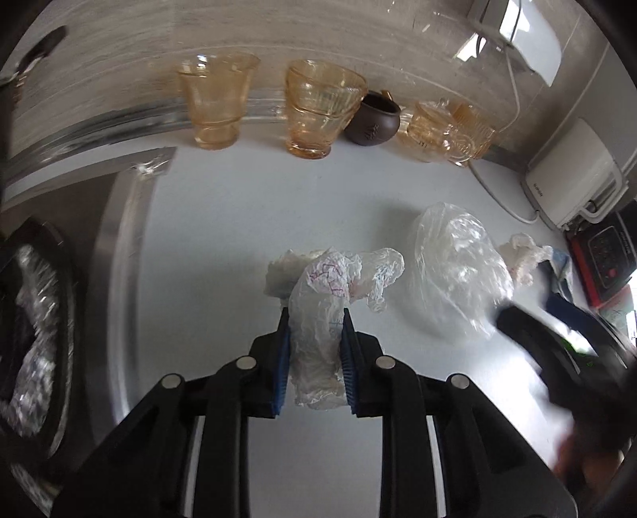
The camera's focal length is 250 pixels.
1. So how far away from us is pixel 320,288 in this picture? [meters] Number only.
0.104
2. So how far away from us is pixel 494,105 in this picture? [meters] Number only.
0.279
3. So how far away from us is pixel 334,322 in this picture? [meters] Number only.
0.101
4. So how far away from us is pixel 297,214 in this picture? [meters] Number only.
0.200
